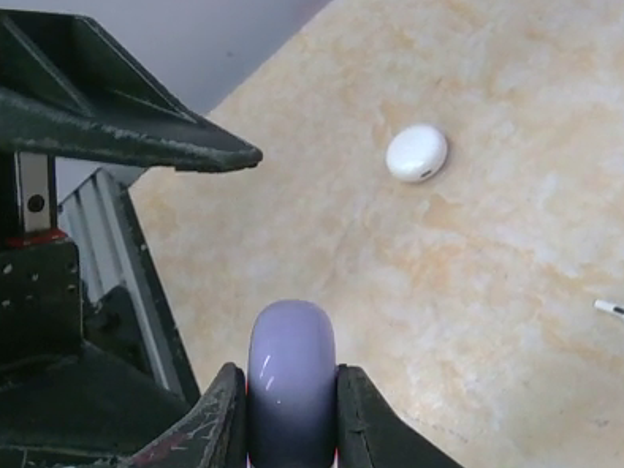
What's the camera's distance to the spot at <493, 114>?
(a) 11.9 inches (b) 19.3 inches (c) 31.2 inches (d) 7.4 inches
b
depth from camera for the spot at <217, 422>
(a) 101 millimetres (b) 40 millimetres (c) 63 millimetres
a
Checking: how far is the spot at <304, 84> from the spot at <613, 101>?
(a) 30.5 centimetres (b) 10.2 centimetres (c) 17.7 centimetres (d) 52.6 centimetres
a
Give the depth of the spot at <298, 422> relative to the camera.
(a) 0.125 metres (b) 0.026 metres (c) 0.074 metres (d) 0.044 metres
a
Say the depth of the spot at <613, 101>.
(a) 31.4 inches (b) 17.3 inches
b
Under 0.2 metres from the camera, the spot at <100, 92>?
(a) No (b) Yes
b
